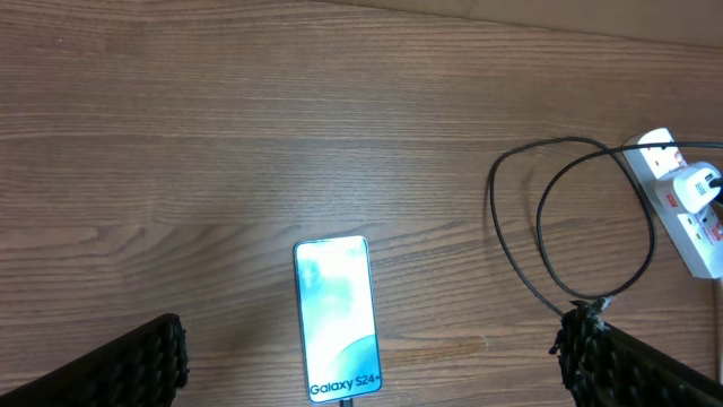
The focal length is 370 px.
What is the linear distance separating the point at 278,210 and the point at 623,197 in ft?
1.449

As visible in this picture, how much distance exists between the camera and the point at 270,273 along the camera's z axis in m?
0.368

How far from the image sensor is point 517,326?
0.422 meters

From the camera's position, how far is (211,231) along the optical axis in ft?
1.182

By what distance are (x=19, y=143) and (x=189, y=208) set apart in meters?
0.158

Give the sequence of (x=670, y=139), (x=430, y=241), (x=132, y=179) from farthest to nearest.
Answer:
(x=670, y=139), (x=430, y=241), (x=132, y=179)

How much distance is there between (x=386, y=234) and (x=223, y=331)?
7.49 inches

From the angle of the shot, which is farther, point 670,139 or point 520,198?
point 670,139

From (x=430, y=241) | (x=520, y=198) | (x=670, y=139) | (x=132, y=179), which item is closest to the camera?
(x=132, y=179)

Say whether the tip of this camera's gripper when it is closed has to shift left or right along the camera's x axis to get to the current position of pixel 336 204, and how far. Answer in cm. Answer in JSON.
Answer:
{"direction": "left", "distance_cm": 2.7}

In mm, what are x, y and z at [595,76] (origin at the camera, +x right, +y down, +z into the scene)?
(317, -174, 495)

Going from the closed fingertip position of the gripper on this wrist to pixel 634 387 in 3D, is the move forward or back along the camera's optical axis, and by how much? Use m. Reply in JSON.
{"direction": "back", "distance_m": 0.025}

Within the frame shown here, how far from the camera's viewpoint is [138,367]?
0.237 feet

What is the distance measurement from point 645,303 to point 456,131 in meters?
0.331

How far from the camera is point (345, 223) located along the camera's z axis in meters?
0.391

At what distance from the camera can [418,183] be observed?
416 millimetres

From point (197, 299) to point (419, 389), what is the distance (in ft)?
0.806

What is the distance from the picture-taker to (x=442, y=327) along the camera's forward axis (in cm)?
40.1

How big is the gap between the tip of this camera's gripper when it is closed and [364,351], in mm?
298

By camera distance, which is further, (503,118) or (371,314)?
(503,118)

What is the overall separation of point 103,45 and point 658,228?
2.263 feet

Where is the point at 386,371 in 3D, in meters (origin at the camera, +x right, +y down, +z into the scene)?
(0.025, 0.174, 0.382)

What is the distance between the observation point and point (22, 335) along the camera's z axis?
0.315 meters

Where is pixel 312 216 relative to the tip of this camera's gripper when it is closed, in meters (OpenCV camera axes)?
(-0.051, -0.021, 0.289)

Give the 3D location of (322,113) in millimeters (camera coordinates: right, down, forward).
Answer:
(-44, -99, 401)

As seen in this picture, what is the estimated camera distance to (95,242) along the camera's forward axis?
33.6cm
